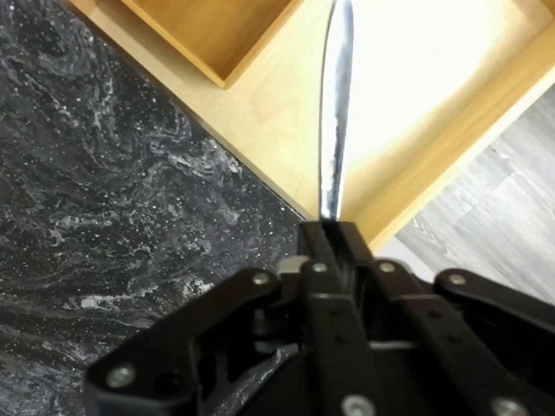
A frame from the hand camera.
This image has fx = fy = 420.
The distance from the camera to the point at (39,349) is 36 centimetres.
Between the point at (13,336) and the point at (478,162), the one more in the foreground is the point at (13,336).
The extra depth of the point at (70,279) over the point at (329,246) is 19 centimetres.
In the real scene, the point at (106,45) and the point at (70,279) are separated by 19 centimetres, point to point.
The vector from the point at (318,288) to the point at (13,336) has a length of 35 centimetres.
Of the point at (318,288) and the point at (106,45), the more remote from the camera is the point at (106,45).
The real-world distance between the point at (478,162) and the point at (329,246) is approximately 123 centimetres.
